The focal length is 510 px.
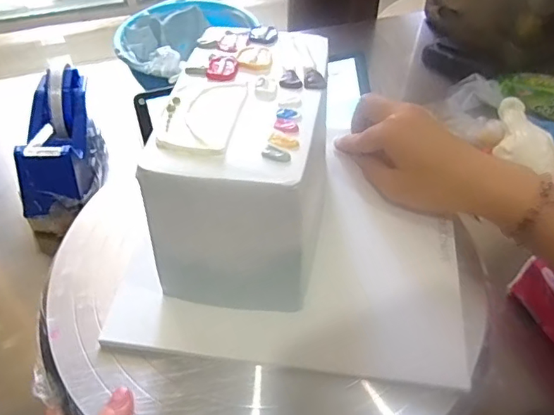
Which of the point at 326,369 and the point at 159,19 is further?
the point at 159,19

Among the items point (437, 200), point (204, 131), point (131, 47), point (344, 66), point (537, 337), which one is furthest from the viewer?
point (131, 47)

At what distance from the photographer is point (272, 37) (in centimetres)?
32.6

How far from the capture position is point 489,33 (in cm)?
72.6

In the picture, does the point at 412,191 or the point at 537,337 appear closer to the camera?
the point at 412,191

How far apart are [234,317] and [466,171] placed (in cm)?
17.2

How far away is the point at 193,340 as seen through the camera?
304mm

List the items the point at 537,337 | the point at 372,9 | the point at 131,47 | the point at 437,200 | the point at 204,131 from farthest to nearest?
the point at 372,9
the point at 131,47
the point at 537,337
the point at 437,200
the point at 204,131

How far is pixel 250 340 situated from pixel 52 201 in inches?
11.71

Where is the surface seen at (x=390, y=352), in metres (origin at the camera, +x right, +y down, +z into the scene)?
(0.067, 0.085, 0.299)

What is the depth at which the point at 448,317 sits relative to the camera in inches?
12.25

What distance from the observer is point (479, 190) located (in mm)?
319

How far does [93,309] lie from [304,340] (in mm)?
136

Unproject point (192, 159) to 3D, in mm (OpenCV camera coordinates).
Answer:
(-41, -23, 243)

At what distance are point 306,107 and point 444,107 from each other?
1.373 feet

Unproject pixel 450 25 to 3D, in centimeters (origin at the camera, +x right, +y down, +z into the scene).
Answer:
(26.9, -28.2, 78.6)

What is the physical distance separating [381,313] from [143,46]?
517 millimetres

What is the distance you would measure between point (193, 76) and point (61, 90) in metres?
0.294

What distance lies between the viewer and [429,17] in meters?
0.813

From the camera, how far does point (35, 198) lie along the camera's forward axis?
49.5 cm

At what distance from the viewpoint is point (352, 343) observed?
0.990ft

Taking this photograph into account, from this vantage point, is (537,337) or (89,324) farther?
(537,337)

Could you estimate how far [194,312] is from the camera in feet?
1.031
